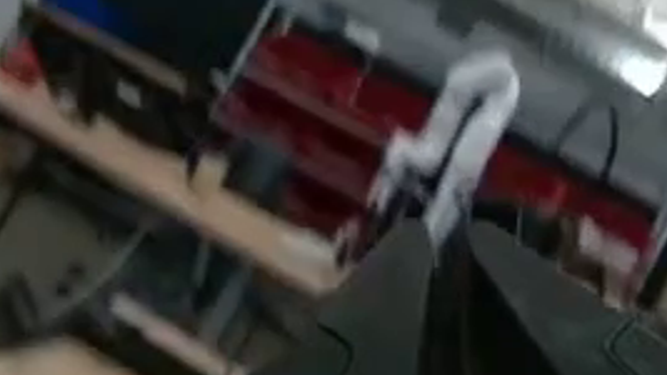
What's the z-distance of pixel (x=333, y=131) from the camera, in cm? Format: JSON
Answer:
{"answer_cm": 397.3}
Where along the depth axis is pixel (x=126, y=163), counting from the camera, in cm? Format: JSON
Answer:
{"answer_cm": 234.7}
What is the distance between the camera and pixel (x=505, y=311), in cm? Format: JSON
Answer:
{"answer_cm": 8.2}
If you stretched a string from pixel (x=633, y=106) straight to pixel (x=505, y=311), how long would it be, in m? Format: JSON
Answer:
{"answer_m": 4.277}
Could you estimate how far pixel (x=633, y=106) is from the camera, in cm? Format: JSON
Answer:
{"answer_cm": 405.4}
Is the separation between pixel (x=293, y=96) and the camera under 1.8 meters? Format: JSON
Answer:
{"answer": false}
